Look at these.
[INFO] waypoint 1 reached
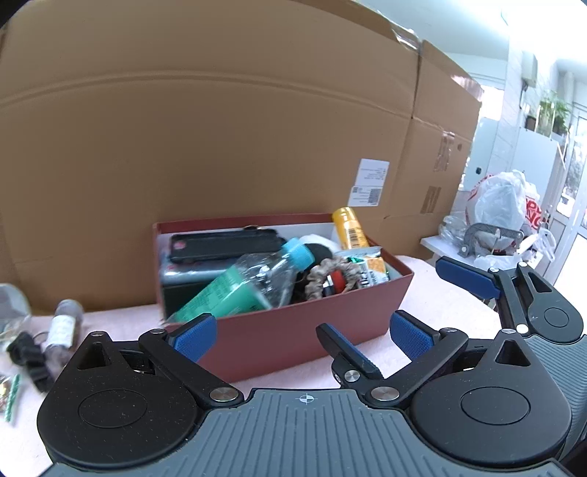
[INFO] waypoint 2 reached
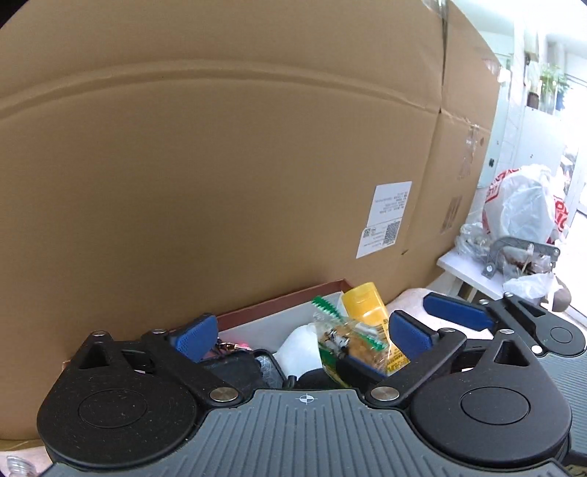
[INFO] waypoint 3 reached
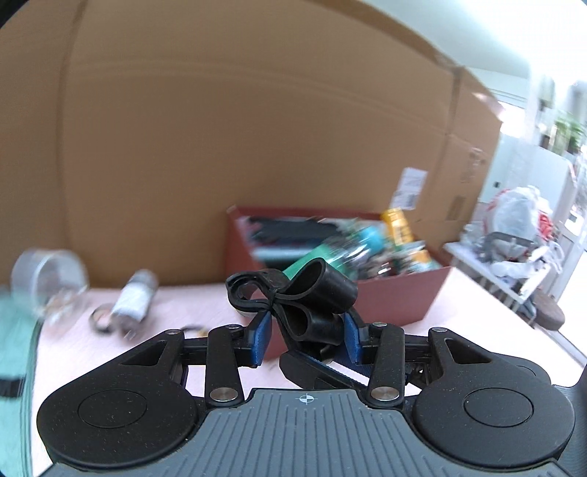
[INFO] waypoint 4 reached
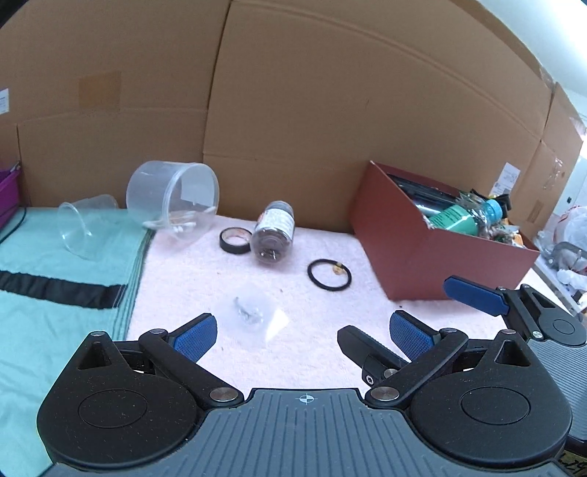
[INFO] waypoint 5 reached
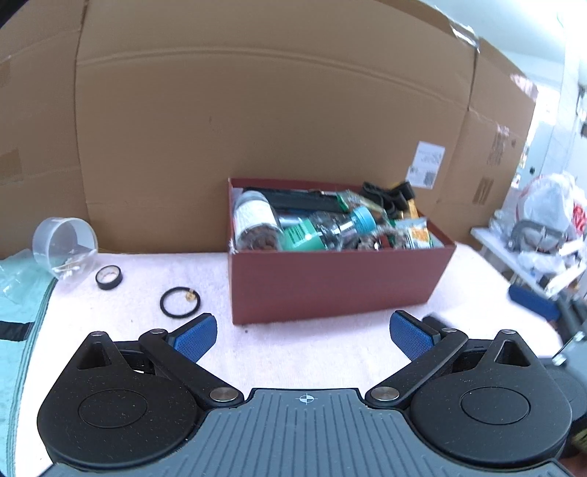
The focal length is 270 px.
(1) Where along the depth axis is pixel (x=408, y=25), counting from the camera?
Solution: About 11.7 inches.
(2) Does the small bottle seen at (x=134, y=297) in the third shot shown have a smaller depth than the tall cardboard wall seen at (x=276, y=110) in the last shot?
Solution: Yes.
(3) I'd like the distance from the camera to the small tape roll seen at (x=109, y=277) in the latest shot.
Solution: About 12.3 inches.
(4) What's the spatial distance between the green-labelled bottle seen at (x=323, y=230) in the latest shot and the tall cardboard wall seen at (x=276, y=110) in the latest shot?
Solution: About 7.5 inches.
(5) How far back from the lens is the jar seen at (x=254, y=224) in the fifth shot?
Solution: About 9.6 inches.
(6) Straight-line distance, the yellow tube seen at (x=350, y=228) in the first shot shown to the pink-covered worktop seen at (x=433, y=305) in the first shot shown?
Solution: About 8.4 inches.
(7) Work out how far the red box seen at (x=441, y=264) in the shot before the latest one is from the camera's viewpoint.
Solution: About 11.1 inches.
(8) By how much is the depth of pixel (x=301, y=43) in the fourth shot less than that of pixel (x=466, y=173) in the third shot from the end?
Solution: 13.0 inches.
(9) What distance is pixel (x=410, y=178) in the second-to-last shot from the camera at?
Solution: About 16.1 inches.
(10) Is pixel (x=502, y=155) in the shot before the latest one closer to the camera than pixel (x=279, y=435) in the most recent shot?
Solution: No.
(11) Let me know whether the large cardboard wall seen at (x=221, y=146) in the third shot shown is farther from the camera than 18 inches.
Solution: No.
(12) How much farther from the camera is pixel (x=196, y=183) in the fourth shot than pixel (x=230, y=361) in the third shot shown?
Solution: 8.9 inches.
